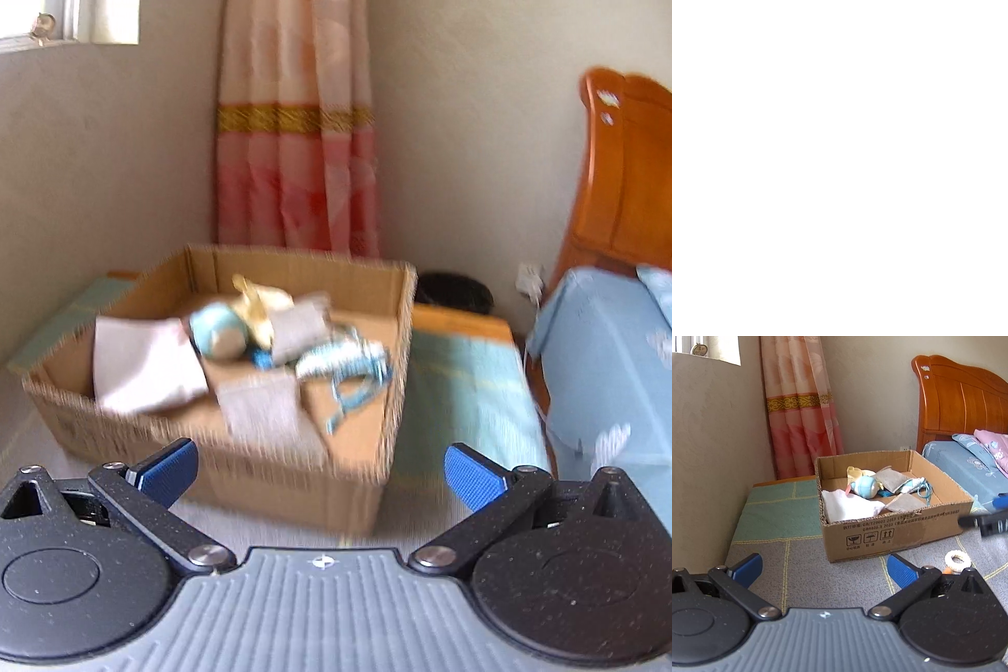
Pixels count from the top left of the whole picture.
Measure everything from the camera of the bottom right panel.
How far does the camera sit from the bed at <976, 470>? That's 805 mm.
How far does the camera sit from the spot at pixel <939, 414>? That's 1059 mm.
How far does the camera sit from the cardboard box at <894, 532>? That's 267 mm.
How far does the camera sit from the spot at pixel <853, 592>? That's 243 mm.
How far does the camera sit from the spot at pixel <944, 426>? That's 1100 mm.
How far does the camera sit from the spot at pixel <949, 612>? That's 51 mm.
